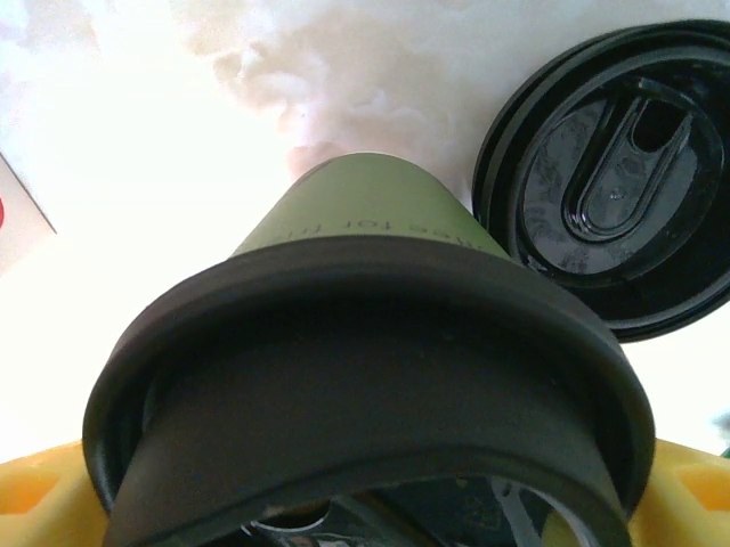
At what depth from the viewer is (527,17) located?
0.131 metres

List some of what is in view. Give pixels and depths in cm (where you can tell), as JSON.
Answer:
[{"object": "black lid", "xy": [365, 365], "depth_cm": 5.8}, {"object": "takeout coffee", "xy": [376, 210]}]

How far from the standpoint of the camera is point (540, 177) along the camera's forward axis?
5.42 inches

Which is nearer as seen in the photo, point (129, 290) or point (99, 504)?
point (99, 504)

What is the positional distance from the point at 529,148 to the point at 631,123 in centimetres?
3.2

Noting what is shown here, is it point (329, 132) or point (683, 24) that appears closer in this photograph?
point (683, 24)

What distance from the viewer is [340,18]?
0.431ft

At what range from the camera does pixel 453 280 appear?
0.061 m

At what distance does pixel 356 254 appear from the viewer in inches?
2.42

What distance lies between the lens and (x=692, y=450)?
0.077 metres

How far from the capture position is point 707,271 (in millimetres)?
143

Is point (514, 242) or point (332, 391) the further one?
point (514, 242)

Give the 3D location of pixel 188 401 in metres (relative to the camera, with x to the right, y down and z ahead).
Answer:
(-0.025, 0.017, 0.062)

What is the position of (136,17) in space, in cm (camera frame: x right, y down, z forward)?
(-6.8, -7.7, 13.1)

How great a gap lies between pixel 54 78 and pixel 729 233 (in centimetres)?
22.0

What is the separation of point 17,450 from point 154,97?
0.660 ft

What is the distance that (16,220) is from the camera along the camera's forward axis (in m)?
0.159
